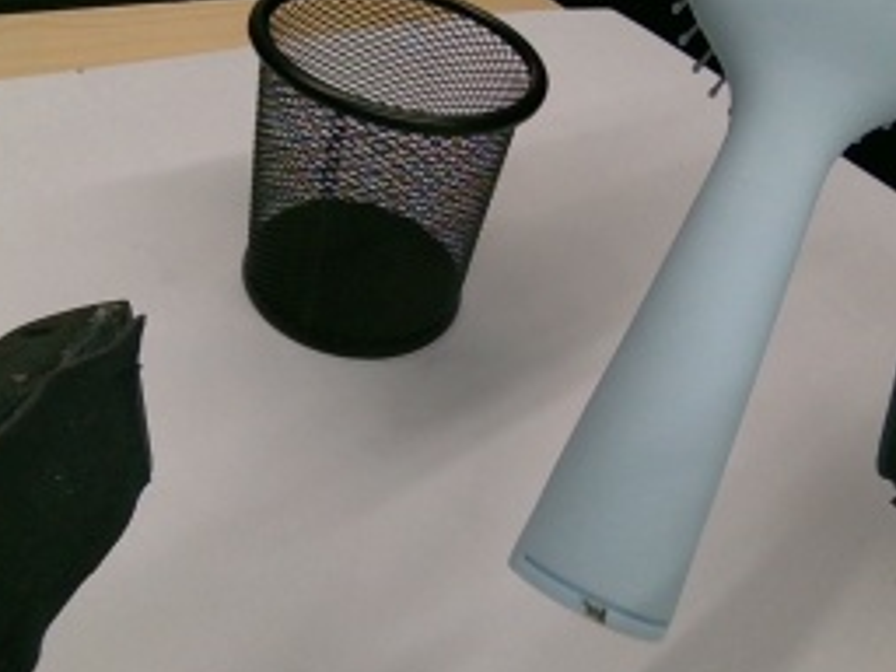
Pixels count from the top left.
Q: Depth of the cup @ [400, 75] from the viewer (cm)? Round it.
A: From the viewpoint of this photo, the cup @ [400, 75] is 28 cm away.
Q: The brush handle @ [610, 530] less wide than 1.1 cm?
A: nope
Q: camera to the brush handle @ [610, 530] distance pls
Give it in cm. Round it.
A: Along the camera's viewing axis, the brush handle @ [610, 530] is 13 cm out.
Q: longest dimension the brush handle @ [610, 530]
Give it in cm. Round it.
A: The true length of the brush handle @ [610, 530], not its pixel size, is 10 cm.
